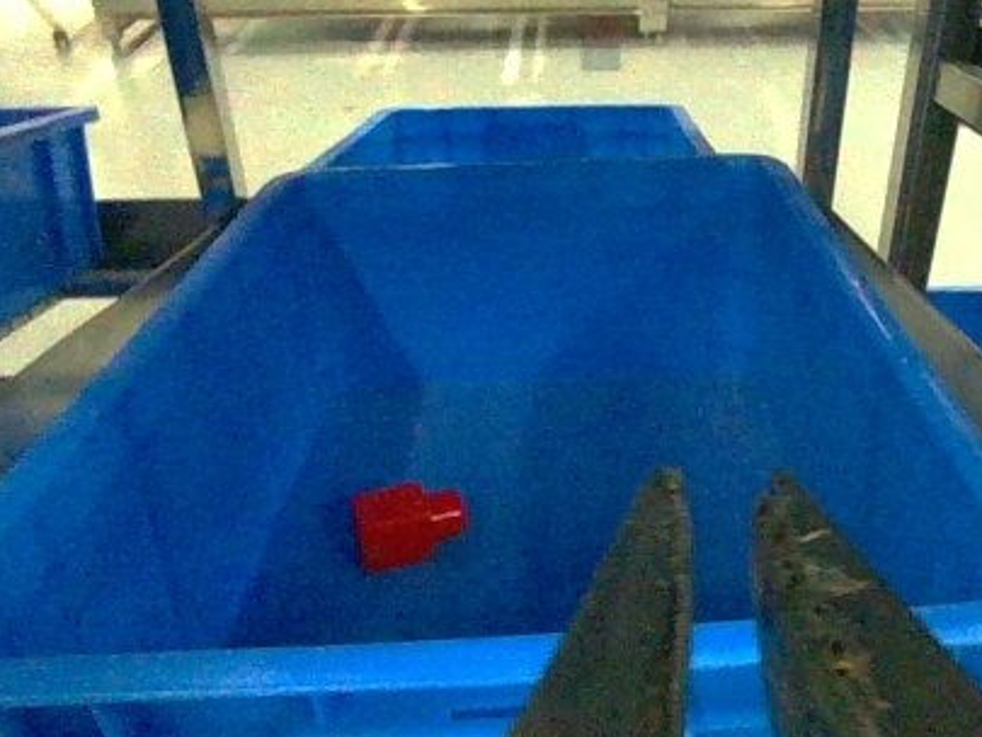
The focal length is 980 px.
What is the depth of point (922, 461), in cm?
35.6
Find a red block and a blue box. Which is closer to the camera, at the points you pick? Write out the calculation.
Red block: at (410, 527), depth ≈ 51.9 cm
Blue box: at (110, 493), depth ≈ 35.9 cm
Compare the depths: 35.9 < 51.9
Answer: blue box
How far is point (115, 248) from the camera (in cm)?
111.4
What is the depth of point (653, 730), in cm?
6.8
